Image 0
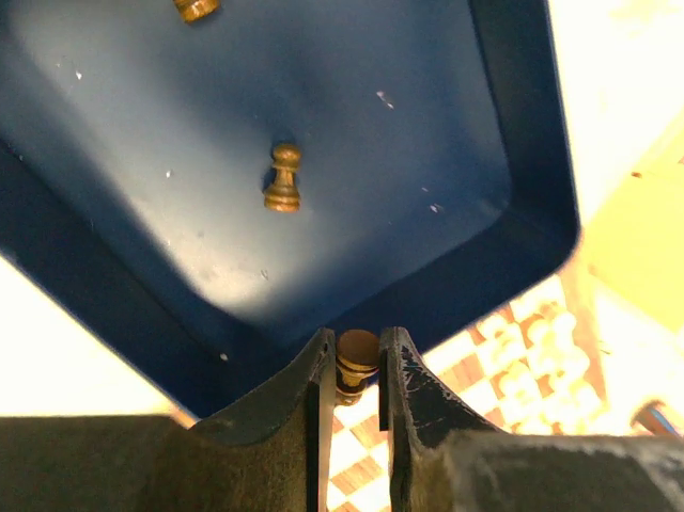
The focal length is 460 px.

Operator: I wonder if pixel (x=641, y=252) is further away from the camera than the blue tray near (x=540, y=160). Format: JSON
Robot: {"answer": true}
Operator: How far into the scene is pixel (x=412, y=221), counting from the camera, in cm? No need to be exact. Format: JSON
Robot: {"answer_cm": 24}
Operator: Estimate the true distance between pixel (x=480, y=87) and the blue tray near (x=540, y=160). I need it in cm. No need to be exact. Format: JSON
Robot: {"answer_cm": 4}
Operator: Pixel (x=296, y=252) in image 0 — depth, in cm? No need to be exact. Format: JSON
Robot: {"answer_cm": 23}
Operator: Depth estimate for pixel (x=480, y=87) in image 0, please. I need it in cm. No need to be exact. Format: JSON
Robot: {"answer_cm": 21}
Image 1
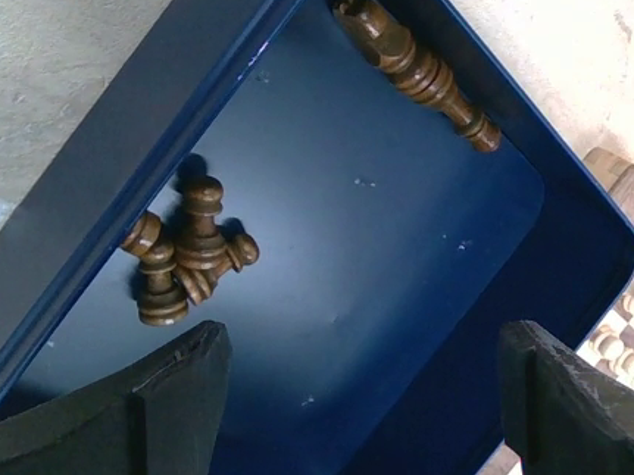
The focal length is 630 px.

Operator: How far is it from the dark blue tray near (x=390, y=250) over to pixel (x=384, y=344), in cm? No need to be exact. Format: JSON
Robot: {"answer_cm": 5}
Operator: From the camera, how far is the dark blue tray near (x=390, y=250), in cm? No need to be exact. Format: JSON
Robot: {"answer_cm": 25}
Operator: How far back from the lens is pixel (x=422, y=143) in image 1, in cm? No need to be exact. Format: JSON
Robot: {"answer_cm": 23}
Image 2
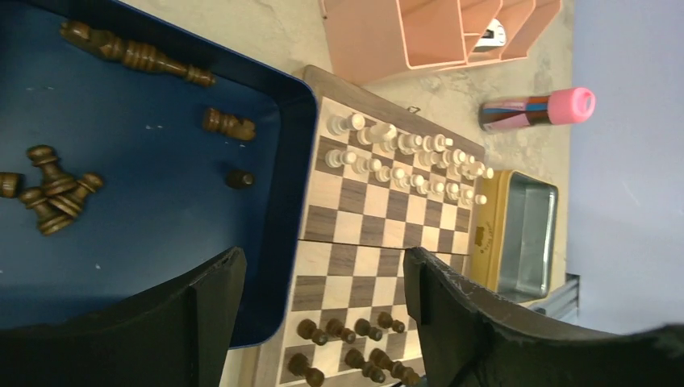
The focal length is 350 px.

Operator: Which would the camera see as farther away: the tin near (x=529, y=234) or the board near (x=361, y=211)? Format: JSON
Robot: {"answer": "tin"}
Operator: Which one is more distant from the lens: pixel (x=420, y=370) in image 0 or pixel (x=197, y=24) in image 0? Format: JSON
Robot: {"answer": "pixel (x=197, y=24) in image 0"}
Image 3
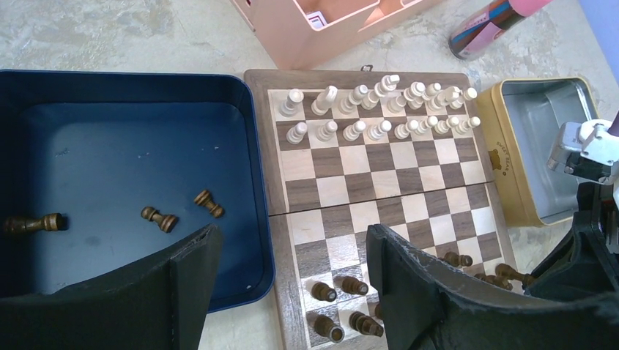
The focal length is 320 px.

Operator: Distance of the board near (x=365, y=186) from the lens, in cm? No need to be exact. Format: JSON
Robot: {"answer_cm": 32}
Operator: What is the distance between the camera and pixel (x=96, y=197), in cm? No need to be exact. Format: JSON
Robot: {"answer_cm": 26}
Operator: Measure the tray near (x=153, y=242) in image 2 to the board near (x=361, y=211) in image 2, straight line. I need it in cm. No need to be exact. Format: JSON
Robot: {"answer_cm": 17}
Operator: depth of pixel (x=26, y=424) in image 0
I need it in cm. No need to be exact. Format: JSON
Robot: {"answer_cm": 4}
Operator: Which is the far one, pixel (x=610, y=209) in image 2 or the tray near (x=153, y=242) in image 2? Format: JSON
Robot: {"answer": "pixel (x=610, y=209) in image 2"}
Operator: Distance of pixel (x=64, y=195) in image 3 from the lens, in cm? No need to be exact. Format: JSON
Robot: {"answer_cm": 25}
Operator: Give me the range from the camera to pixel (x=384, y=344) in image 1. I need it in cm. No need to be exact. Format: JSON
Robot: {"answer_cm": 28}
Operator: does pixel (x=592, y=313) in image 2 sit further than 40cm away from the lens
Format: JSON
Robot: {"answer": true}
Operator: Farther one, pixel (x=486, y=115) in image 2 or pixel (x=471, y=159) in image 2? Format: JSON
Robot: {"answer": "pixel (x=486, y=115) in image 2"}
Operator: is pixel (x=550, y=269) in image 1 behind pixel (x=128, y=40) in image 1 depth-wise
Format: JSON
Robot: {"answer": true}
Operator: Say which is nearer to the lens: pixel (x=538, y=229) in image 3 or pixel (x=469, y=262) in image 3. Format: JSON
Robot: {"answer": "pixel (x=469, y=262) in image 3"}
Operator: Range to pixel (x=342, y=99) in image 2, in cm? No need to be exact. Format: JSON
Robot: {"answer_cm": 30}
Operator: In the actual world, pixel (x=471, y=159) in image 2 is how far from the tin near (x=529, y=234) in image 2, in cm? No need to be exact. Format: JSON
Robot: {"answer_cm": 30}
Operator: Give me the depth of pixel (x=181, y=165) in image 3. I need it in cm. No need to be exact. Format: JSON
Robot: {"answer_cm": 29}
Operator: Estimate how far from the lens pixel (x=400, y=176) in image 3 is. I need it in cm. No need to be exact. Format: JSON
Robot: {"answer_cm": 34}
